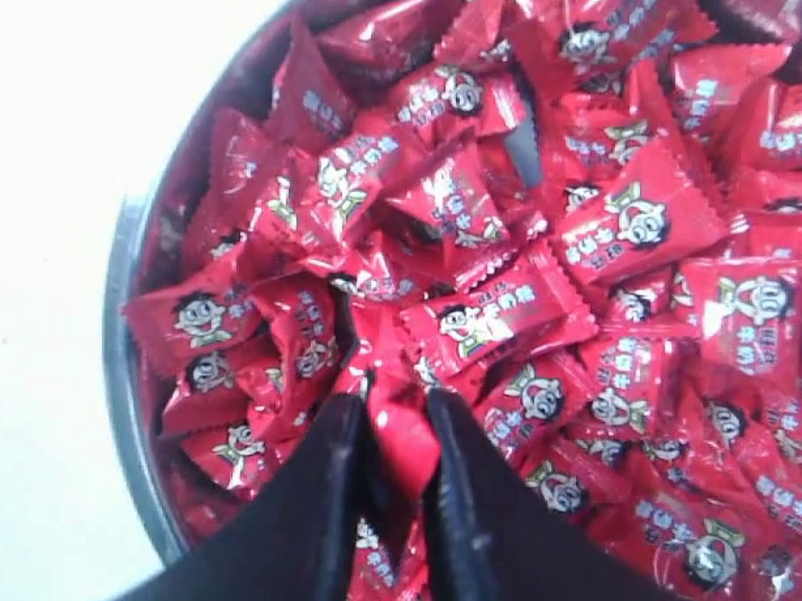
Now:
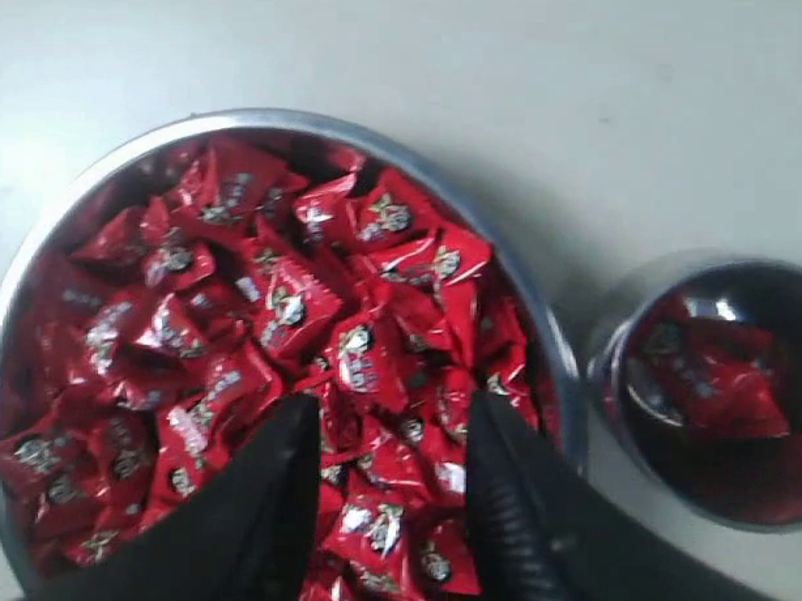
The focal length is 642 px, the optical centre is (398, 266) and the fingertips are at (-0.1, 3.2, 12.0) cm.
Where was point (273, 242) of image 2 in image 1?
[653, 114]
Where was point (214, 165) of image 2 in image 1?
out of view
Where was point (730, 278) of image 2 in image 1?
out of view
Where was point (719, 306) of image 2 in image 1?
out of view
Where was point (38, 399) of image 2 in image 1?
[200, 237]
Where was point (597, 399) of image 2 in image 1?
out of view
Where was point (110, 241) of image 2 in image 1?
[383, 34]
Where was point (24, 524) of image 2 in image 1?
[153, 409]
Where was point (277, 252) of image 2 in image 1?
[650, 131]
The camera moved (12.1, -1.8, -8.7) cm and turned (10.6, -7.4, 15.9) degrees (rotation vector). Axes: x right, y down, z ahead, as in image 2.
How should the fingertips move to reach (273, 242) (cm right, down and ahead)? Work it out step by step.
Same point in image 1: (653, 114)
Lens distortion: small
Without the rotation = (653, 114) rotated by (-10.6, 7.4, -15.9) degrees = (705, 153)
Disparity in x = 705 - 273 = 432 px
Pixels from centre = 705 - 398 = 307 px
Depth = (focal length × move right - pixels from centre × move ahead) / disparity = (642 × 12.1 - 307 × (-8.7)) / 432 = (7768.2 - (-2670.9)) / 432 = 10439.1 / 432 = 24.2 cm
Right of the camera = (x - centre x) × depth / focal length = (273 - 398) × 24.2 / 642 = -4.7 cm
Down from the camera = (y - centre y) × depth / focal length = (242 - 266) × 24.2 / 642 = -0.9 cm
Offset = (right, down, depth) - fingertips = (-4.7, -0.9, 24.2) - (-0.1, 3.2, 12.0) = (-4.6, -4.1, 12.2) cm
Is that point where the fingertips would close? no
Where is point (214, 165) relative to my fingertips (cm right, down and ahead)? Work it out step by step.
Same point in image 1: out of view, so can't triangulate
Depth ≈ 23.7 cm
Right of the camera = (x - centre x) × depth / focal length = (214 - 398) × 23.7 / 642 = -6.8 cm
Down from the camera = (y - centre y) × depth / focal length = (165 - 266) × 23.7 / 642 = -3.7 cm
Offset = (right, down, depth) - fingertips = (-6.8, -3.7, 23.7) - (-0.1, 3.2, 12.0) = (-6.7, -6.9, 11.7) cm
Is that point where the fingertips would close? no
